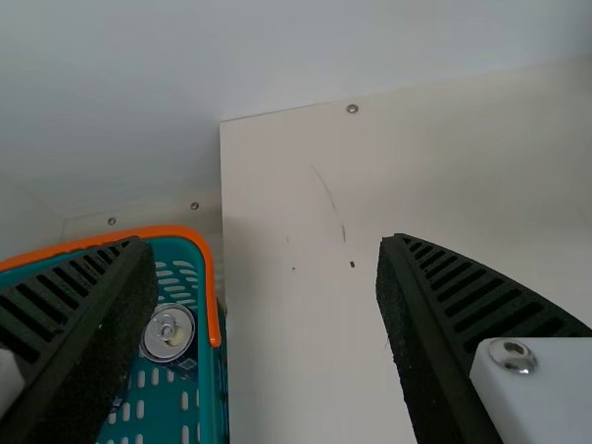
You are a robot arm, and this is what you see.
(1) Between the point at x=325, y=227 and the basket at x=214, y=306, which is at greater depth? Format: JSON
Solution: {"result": "point at x=325, y=227"}
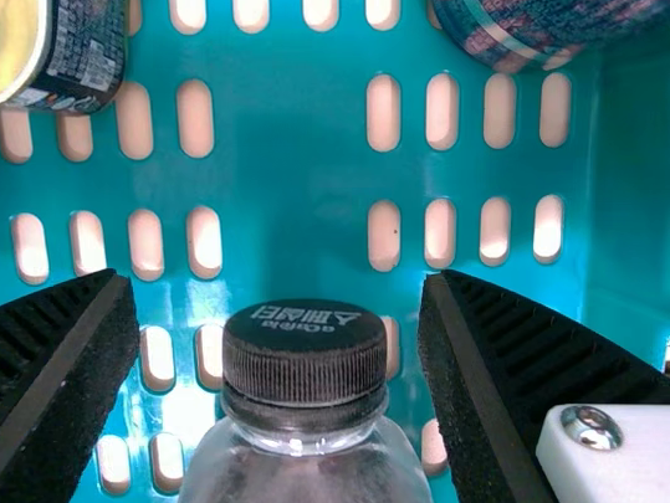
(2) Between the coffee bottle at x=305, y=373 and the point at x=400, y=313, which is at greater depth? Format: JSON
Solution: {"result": "point at x=400, y=313"}
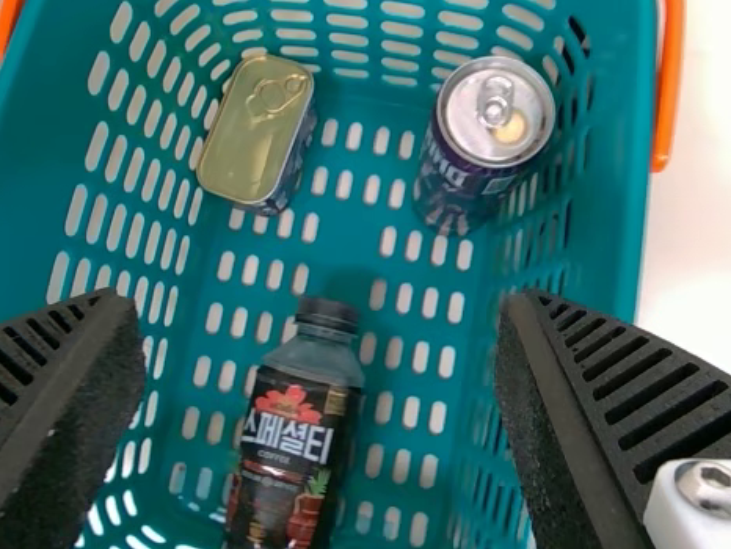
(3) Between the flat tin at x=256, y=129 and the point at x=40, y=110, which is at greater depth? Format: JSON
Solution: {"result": "flat tin at x=256, y=129"}
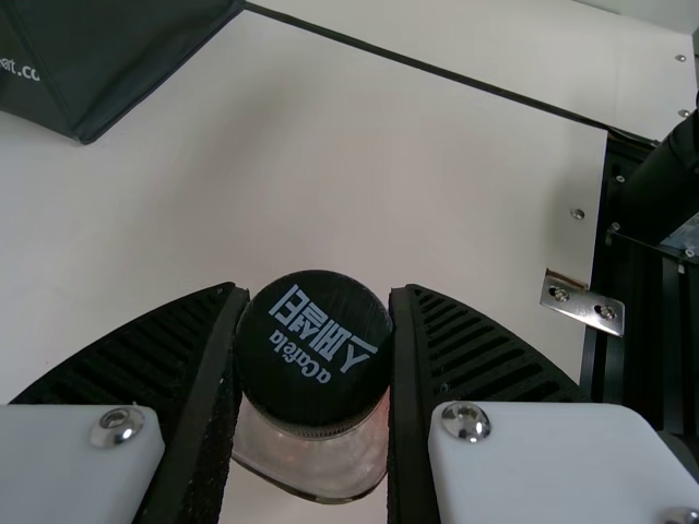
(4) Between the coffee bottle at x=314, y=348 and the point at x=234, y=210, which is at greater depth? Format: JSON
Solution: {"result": "point at x=234, y=210"}
